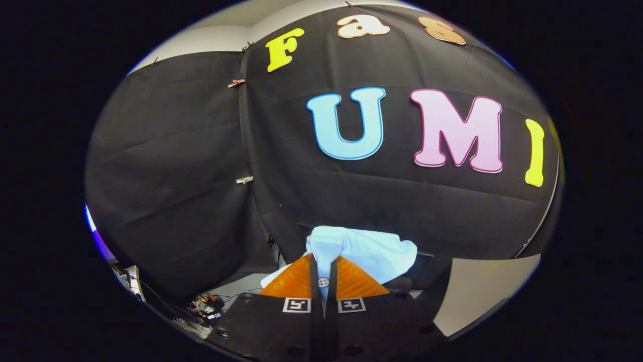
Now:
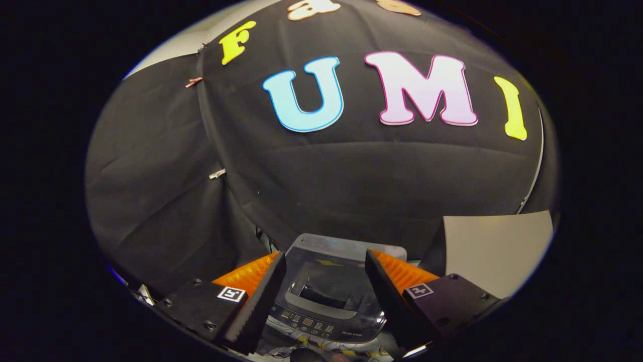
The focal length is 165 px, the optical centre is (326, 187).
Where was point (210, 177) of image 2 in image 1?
[237, 181]
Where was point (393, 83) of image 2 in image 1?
[433, 125]
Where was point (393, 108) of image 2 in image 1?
[428, 150]
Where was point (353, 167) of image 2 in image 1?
[379, 199]
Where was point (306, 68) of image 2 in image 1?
[352, 95]
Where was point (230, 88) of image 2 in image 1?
[273, 99]
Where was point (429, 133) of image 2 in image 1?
[456, 178]
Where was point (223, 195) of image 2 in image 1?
[245, 200]
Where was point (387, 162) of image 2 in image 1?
[411, 199]
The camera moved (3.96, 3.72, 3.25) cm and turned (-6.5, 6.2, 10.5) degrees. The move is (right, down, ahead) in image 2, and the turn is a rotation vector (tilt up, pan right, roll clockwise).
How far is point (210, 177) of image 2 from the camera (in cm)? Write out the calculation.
In image 1: (237, 181)
Lens distortion: too large to triangulate
Estimated depth ≈ 77.5 cm
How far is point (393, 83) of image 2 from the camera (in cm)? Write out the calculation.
In image 1: (433, 125)
Lens distortion: too large to triangulate
Estimated depth ≈ 38.3 cm
